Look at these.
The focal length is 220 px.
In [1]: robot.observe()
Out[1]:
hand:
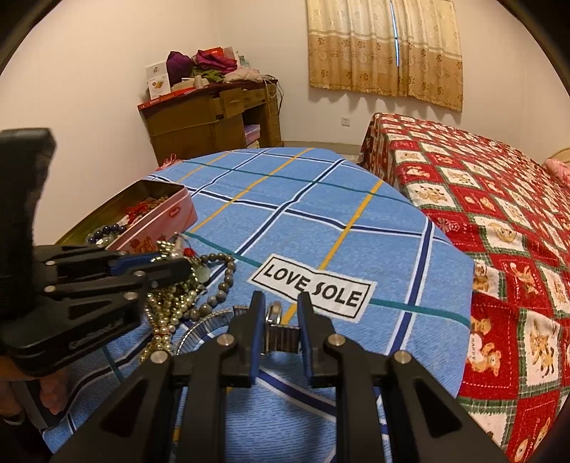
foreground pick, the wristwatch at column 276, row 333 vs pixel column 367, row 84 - The wristwatch at column 276, row 333.
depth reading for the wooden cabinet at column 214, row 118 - 101.6 centimeters.
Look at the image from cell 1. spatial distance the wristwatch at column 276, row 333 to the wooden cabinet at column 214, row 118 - 121.7 centimeters.
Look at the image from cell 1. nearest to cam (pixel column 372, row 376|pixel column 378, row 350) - Pixel column 372, row 376.
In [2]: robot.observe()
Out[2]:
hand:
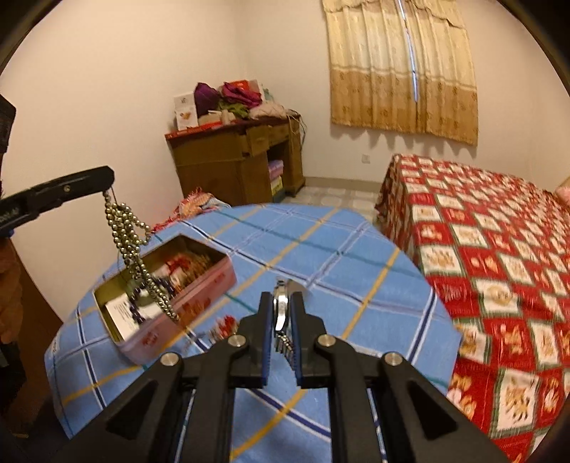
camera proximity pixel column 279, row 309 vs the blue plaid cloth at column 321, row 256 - Pixel column 279, row 309.
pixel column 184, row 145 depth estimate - 124.9 centimeters.
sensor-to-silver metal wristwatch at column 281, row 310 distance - 11.0 centimeters.
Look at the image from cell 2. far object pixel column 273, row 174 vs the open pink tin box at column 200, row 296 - Pixel column 273, row 174.
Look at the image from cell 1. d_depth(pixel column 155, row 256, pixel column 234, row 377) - 8.5 centimeters.
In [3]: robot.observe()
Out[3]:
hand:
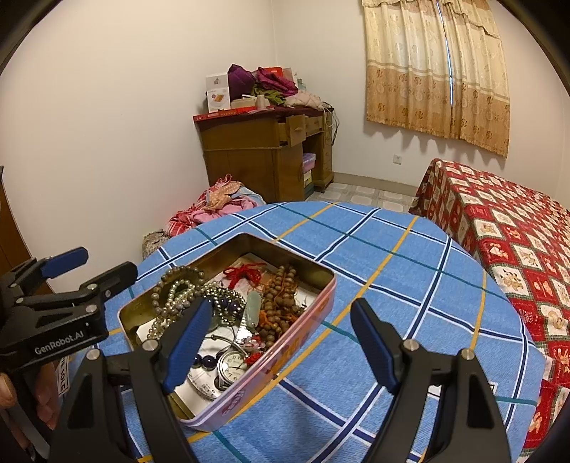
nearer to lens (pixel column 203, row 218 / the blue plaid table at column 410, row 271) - The blue plaid table at column 410, row 271.
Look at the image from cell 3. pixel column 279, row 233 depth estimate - 35.4 centimeters.
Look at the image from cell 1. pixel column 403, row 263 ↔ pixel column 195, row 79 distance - 145.2 centimeters.
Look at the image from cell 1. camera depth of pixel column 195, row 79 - 98.9 centimeters.
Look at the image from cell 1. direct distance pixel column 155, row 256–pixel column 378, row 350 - 16.8 centimeters.
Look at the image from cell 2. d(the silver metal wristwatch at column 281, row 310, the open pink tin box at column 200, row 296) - 18.1 centimeters.
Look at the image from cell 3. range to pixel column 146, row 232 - 107.3 centimeters.
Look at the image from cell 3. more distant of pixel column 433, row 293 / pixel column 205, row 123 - Pixel column 205, row 123.
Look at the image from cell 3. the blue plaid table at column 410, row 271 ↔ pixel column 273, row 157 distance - 101.9 centimeters.
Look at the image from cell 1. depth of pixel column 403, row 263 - 15.0 centimeters.
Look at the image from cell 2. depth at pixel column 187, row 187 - 144.1 centimeters.
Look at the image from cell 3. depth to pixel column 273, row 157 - 111.8 centimeters.
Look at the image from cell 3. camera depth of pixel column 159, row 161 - 103.7 centimeters.
